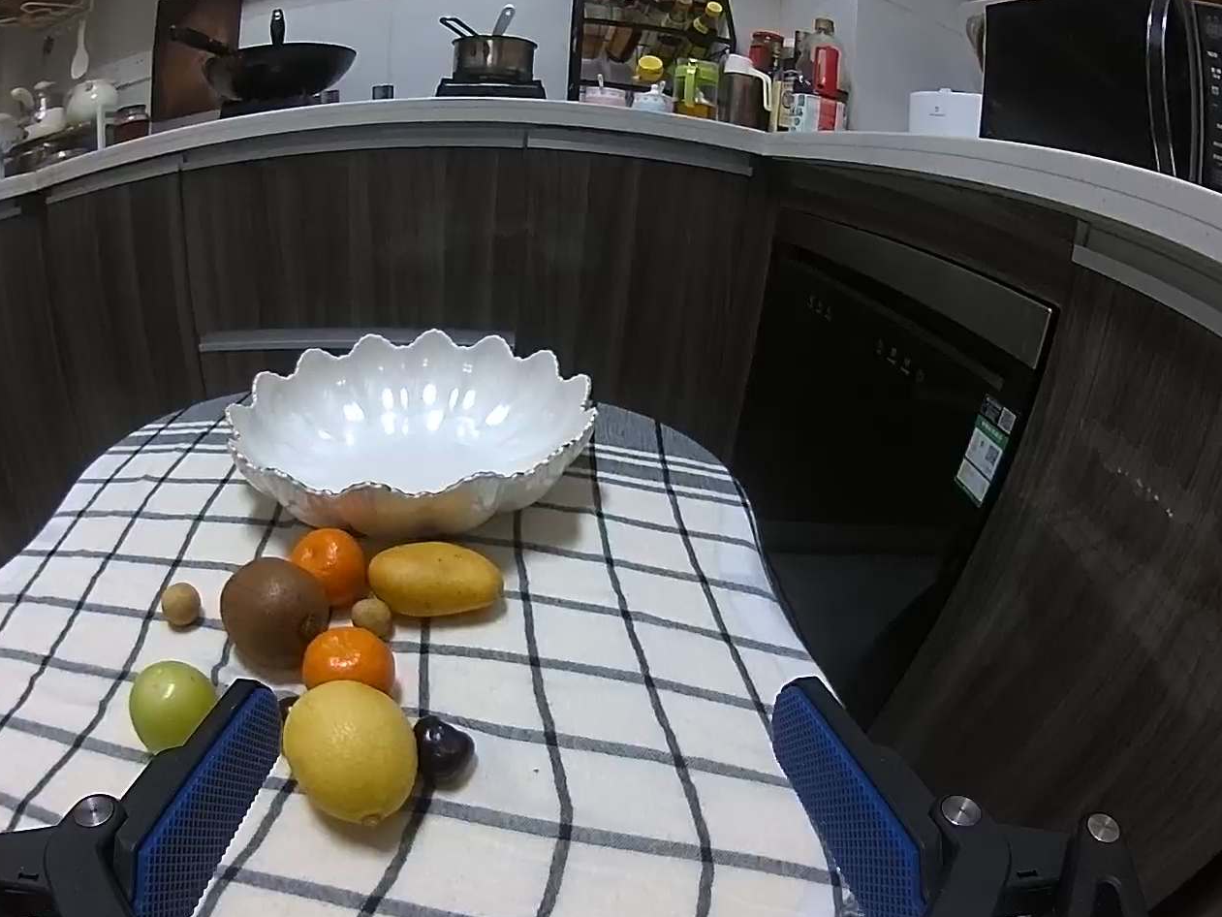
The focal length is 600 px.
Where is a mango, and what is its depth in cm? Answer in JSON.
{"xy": [422, 578], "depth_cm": 32.7}
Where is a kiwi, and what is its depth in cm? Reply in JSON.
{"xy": [271, 600], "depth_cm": 28.0}
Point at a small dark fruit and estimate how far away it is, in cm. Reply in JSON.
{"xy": [444, 744], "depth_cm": 24.3}
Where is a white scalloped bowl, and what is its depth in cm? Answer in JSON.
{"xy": [427, 438], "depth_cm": 52.0}
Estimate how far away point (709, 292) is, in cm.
90.3
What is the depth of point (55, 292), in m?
0.869
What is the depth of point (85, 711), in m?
0.248
